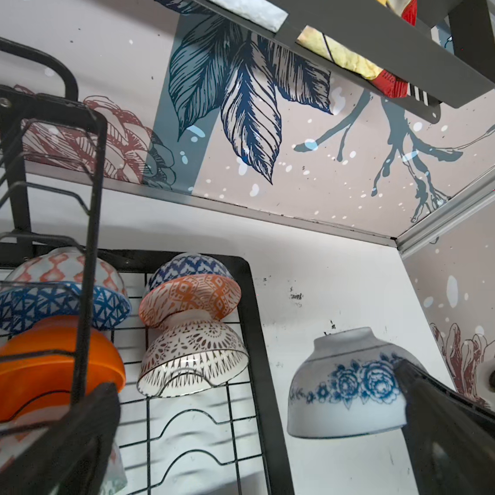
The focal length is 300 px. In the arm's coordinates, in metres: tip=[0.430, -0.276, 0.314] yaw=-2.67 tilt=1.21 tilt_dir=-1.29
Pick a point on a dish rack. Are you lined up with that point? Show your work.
Dish rack: pixel (202, 442)
Spot straight below the gripper: (119, 463)
Gap right in the image: about 0.084 m
Gap up in the image: about 0.019 m
Image right, in the arm's axes = (cos(yaw), sin(yaw)) = (cos(-2.67), sin(-2.67)) = (-0.891, -0.454)
Image up, in the arm's axes = (-sin(yaw), cos(yaw)) = (0.454, -0.891)
Move = gap right * image right + gap up * image up = 0.084 * (-0.891, -0.454) + 0.019 * (0.454, -0.891) = (-0.066, -0.055) m
New position = tip + move = (0.430, -0.276) + (-0.066, -0.055) = (0.364, -0.331) m
Distance to move = sqrt((-0.066)^2 + (-0.055)^2) = 0.086 m
Lined up (within 0.02 m)? 0.086 >= 0.02, so no
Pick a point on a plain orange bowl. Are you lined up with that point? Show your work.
Plain orange bowl: pixel (3, 387)
Spot straight below the gripper: (119, 463)
Gap right in the image: about -0.111 m
Gap up in the image: about 0.042 m
Image right, in the arm's axes = (cos(yaw), sin(yaw)) = (cos(-2.67), sin(-2.67)) = (-0.891, -0.454)
Image up, in the arm's axes = (-sin(yaw), cos(yaw)) = (0.454, -0.891)
Move = gap right * image right + gap up * image up = -0.111 * (-0.891, -0.454) + 0.042 * (0.454, -0.891) = (0.118, 0.013) m
New position = tip + move = (0.430, -0.276) + (0.118, 0.013) = (0.548, -0.263) m
Distance to move = sqrt(0.118^2 + 0.013^2) = 0.119 m
Lined up (within 0.02 m)? 0.119 >= 0.02, so no
